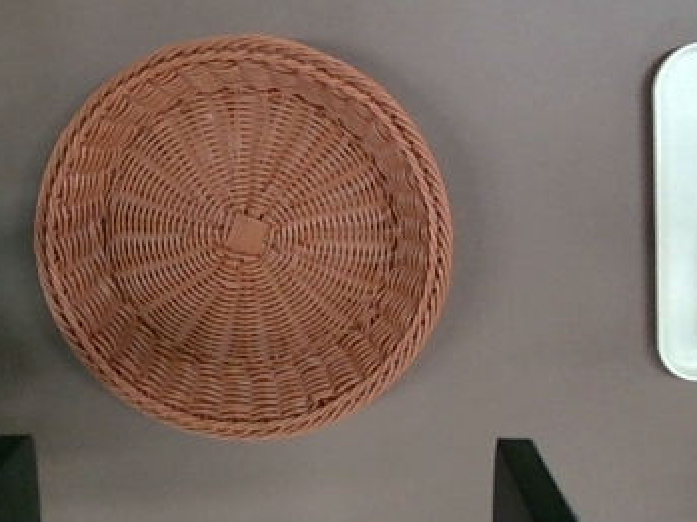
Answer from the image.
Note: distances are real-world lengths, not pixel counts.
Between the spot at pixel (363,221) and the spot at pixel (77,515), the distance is 352 mm.
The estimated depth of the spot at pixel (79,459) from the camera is 650 mm.
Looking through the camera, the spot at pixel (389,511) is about 670 mm away.
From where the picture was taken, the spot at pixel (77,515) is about 665 mm away.
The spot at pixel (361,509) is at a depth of 669 mm.
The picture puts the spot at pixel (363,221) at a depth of 581 mm.
